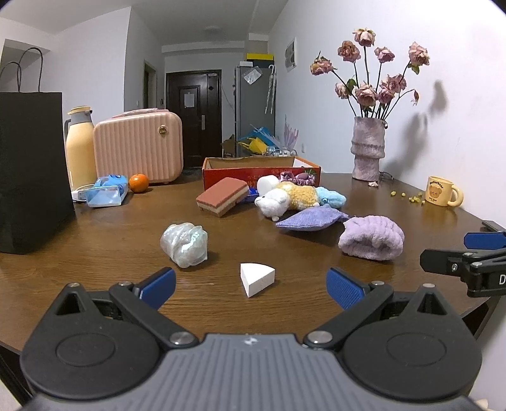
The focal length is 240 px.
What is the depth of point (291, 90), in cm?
235.8
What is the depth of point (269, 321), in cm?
22.5
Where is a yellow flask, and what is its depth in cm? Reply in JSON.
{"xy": [81, 149], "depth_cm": 64.7}
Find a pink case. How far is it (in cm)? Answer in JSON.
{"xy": [139, 147], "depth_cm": 67.9}
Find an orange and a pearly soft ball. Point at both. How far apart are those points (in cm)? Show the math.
Orange: at (138, 182), depth ≈ 64.7 cm
Pearly soft ball: at (185, 243), depth ≈ 30.5 cm
Difference in the image plane ≈ 28.0 cm
Depth difference = 64.7 - 30.5 = 34.2 cm
Total distance = √(difference in the image plane² + depth difference²) = √(28.0² + 34.2²) = 44.2 cm
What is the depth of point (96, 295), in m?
0.081
